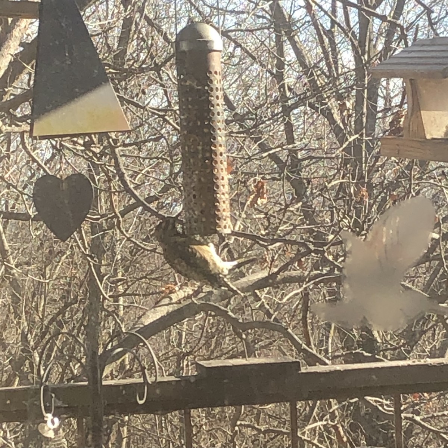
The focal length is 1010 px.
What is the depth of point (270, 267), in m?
2.345
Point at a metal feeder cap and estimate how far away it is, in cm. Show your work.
Position in the image: (198, 38)
Endpoints: (177, 37), (221, 39)
Size in pixels = √((221 − 177)² + (39 − 37)²) = 44 px
Actual size ≈ 6.8 cm
Depth = focal length × actual size / size in pixels = 1010 × 6.8 / 44 = 156.1 cm
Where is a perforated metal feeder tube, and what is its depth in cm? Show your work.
Position in the image: (202, 131)
Endpoints: (197, 23), (208, 233)
Size in pixels = √((208 − 197)² + (233 − 23)²) = 210 px
Actual size ≈ 33.0 cm
Depth = focal length × actual size / size in pixels = 1010 × 33.0 / 210 = 158.7 cm
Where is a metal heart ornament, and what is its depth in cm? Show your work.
Position in the image: (63, 203)
Endpoints: (61, 239), (65, 177)
Size in pixels = √((65 − 61)² + (239 − 177)²) = 62 px
Actual size ≈ 10.2 cm
Depth = focal length × actual size / size in pixels = 1010 × 10.2 / 62 = 166.2 cm
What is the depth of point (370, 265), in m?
1.932
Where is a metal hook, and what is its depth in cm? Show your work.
Position in the image: (140, 363)
Endpoints: (127, 331), (145, 401)
Size in pixels = √((145 − 127)² + (401 − 331)²) = 72 px
Actual size ≈ 12.0 cm
Depth = focal length × actual size / size in pixels = 1010 × 12.0 / 72 = 168.3 cm
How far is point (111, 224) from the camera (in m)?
2.399
